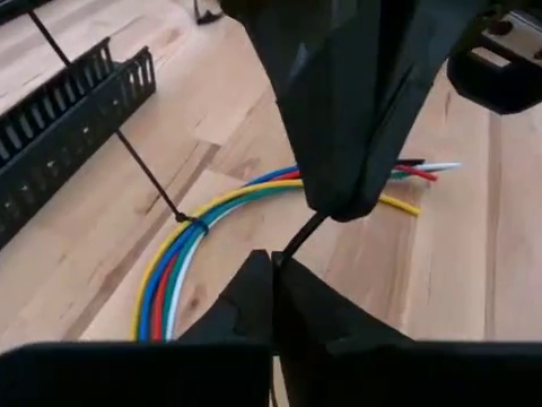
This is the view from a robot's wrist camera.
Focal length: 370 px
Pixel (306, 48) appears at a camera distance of 3.5 inches.
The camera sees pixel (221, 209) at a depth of 11.0 inches.
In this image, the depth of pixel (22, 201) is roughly 9.7 inches.
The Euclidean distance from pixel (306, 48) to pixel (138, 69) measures 11.9 inches.
